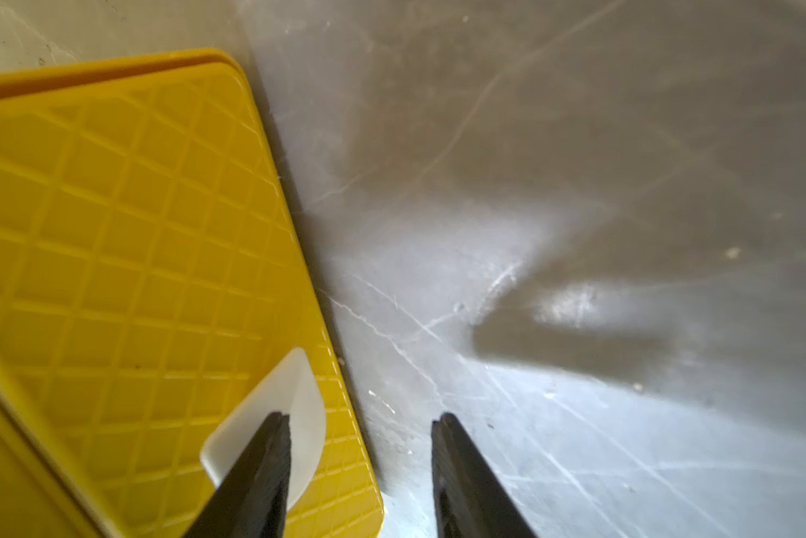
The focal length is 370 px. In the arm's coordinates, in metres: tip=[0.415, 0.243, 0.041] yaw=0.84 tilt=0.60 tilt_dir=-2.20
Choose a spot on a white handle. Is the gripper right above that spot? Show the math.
White handle: at (301, 381)
Spot straight below the gripper: (407, 352)
Gap right in the picture ≈ -0.022 m
Gap up in the picture ≈ -0.001 m
Picture right, in the arm's axes = (cos(yaw), sin(yaw)) = (cos(0.84), sin(0.84)) = (0.667, 0.745)
Picture up, in the arm's axes = (-sin(yaw), cos(yaw)) = (-0.745, 0.667)
Move = gap right × picture right + gap up × picture up = -0.022 × (0.667, 0.745) + (-0.001) × (-0.745, 0.667) = (-0.014, -0.017) m
New position = tip + move = (0.415, 0.243) + (-0.014, -0.017) = (0.401, 0.226) m
Length of the move = √((-0.014)² + (-0.017)²) = 0.022 m
Lined up (within 0.02 m)? 0.022 ≥ 0.02, so no
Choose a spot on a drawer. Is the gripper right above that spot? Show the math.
Drawer: at (105, 235)
Spot straight below the gripper: (407, 352)
Gap right in the picture ≈ -0.045 m
Gap up in the picture ≈ 0.053 m
Picture right, in the arm's axes = (cos(yaw), sin(yaw)) = (cos(0.84), sin(0.84)) = (0.667, 0.745)
Picture up, in the arm's axes = (-sin(yaw), cos(yaw)) = (-0.745, 0.667)
Move = gap right × picture right + gap up × picture up = -0.045 × (0.667, 0.745) + 0.053 × (-0.745, 0.667) = (-0.070, 0.002) m
New position = tip + move = (0.415, 0.243) + (-0.070, 0.002) = (0.345, 0.245) m
Length of the move = √((-0.070)² + 0.002²) = 0.070 m
Lined up (within 0.02 m)? 0.070 ≥ 0.02, so no
